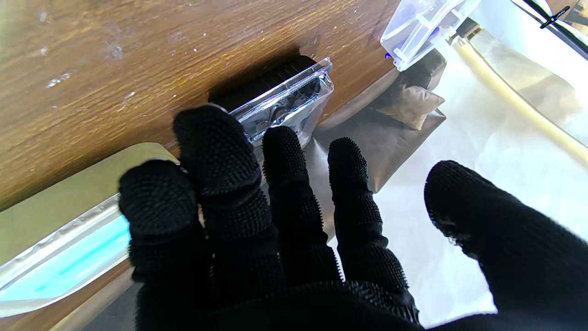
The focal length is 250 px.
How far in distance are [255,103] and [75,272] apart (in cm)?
21.0

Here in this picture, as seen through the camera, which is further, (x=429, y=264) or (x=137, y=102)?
(x=429, y=264)

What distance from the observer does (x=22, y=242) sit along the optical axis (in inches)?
6.17

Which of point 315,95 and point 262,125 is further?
point 315,95

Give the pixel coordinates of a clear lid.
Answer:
(280, 99)

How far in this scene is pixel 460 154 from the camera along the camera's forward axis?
0.703m

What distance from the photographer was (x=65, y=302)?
1.161 feet

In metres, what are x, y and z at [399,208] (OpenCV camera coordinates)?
(0.228, 0.105, 0.574)

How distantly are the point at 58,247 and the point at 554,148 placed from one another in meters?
1.148

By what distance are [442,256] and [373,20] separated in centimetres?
49.4

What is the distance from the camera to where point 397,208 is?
0.573 metres

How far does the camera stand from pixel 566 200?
2.280 feet

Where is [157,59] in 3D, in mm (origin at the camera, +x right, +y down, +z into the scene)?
(-94, -69, 165)

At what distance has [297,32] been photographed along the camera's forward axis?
0.847ft

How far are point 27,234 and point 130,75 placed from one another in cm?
12.3

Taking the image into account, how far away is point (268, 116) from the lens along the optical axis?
24.5cm

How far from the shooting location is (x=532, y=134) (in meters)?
0.789

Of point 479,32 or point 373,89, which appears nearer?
point 373,89

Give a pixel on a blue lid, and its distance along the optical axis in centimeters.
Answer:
[59,257], 17.5 centimeters
